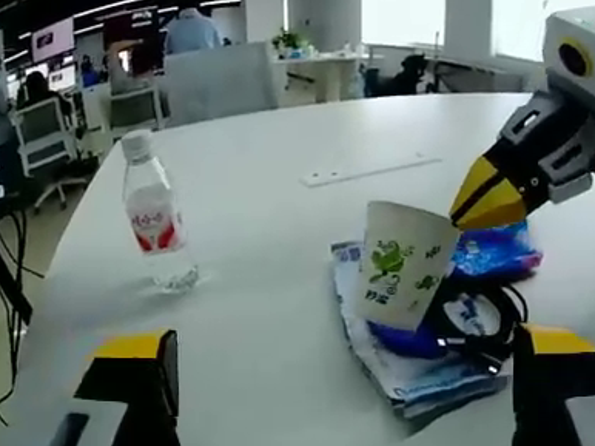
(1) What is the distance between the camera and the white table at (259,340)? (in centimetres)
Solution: 27.4 cm
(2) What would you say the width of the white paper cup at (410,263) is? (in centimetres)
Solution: 6.1 cm
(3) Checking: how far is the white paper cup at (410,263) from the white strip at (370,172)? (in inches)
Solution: 15.5 in
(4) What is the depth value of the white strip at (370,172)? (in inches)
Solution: 23.5 in
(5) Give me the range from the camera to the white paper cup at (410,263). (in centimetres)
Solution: 21.4 cm
